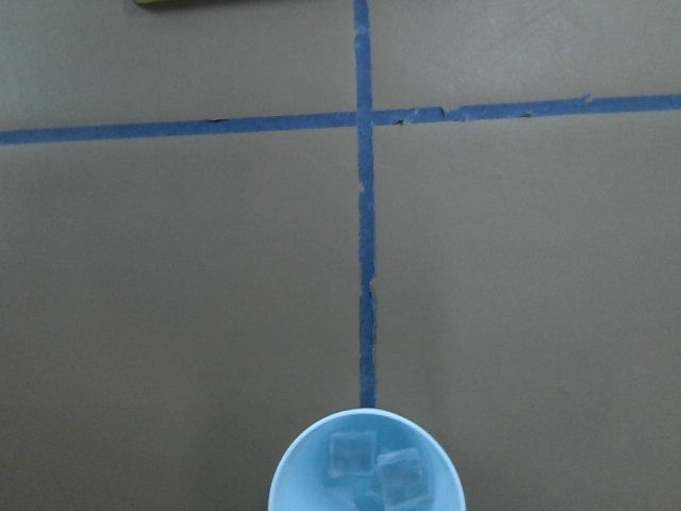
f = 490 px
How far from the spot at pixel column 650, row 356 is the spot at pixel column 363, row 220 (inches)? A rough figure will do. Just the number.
7
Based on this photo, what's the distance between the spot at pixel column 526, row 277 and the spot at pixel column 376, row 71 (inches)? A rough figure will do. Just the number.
6
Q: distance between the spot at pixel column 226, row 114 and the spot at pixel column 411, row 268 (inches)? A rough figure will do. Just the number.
6
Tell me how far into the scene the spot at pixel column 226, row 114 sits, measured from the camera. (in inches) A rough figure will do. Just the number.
12
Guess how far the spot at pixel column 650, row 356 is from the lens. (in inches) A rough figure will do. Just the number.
11
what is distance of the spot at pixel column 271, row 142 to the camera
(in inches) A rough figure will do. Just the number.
12
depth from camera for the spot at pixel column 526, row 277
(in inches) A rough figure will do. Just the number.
11
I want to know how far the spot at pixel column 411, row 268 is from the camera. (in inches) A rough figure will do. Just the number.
11
